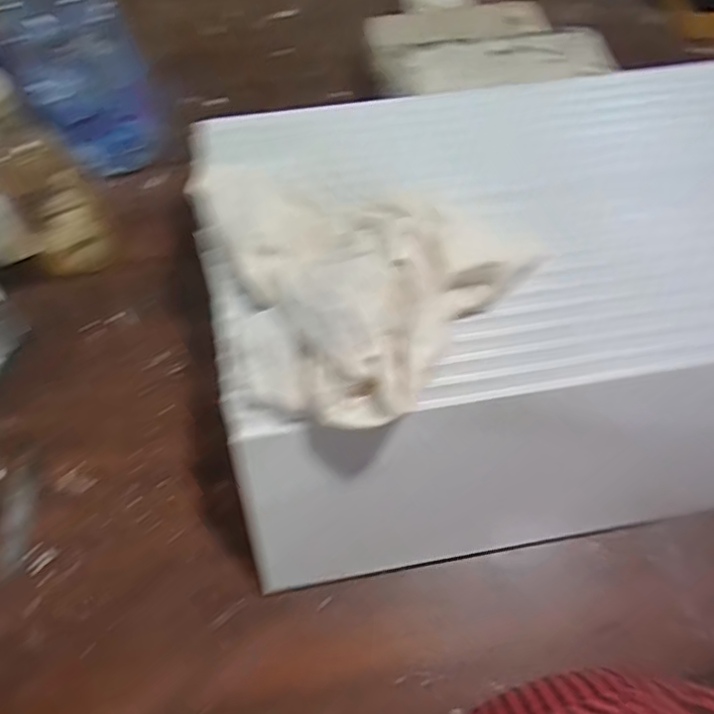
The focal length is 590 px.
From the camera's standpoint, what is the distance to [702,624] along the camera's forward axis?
48.8 centimetres

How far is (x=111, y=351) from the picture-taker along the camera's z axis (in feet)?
1.885

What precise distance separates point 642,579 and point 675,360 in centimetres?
18.7

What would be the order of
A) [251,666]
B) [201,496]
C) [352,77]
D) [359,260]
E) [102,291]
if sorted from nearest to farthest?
[359,260], [251,666], [201,496], [102,291], [352,77]

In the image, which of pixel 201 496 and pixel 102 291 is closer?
pixel 201 496

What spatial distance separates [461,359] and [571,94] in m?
0.281

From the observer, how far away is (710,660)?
0.475m

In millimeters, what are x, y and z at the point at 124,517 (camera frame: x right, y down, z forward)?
(-197, 136, 504)

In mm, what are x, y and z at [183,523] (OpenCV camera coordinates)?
(-147, 141, 503)

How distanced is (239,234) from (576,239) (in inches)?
11.14

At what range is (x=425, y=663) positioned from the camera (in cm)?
46.7

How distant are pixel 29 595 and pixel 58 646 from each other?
0.164 ft

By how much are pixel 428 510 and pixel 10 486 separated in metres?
0.362

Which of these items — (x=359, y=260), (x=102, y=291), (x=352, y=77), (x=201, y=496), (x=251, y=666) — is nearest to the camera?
(x=359, y=260)

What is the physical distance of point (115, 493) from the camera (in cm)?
51.3

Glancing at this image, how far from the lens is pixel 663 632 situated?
1.586 feet

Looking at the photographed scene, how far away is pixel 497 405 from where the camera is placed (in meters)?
0.447

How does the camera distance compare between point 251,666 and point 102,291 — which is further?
point 102,291

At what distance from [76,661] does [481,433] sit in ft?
1.178

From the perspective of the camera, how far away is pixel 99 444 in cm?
53.1

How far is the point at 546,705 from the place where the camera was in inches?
14.54

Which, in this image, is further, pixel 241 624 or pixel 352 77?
pixel 352 77

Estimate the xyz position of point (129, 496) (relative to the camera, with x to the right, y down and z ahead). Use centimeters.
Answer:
(-19.6, 12.0, 51.1)
